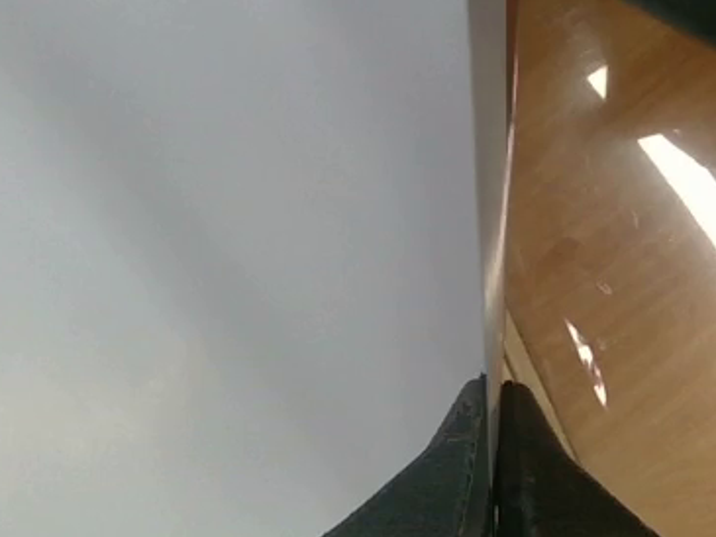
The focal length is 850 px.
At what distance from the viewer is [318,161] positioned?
8.50 inches

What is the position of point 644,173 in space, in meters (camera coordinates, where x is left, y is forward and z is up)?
(-0.070, 0.202, 0.024)

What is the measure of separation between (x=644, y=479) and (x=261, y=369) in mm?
105

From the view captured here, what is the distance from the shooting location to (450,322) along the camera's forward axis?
217 millimetres

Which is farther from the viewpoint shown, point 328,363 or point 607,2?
point 328,363

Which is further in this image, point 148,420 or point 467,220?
point 148,420

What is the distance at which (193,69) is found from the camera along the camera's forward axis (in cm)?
21.7

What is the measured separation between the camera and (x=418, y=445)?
0.735ft

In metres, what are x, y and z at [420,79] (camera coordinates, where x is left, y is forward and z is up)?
(-0.016, 0.208, 0.046)

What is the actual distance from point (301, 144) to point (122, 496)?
0.107 m

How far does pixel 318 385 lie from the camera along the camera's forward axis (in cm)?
22.6

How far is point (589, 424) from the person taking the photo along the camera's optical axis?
0.214 meters

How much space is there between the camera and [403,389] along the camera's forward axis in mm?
222

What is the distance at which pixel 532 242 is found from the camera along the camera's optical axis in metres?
0.210

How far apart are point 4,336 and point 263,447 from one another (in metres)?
0.072

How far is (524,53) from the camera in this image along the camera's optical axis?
20.3 cm

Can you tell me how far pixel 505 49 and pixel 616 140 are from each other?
35 mm

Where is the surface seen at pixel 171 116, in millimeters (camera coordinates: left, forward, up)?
(44, 220, 37)

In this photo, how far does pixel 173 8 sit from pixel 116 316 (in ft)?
0.257

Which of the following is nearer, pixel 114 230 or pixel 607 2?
pixel 607 2
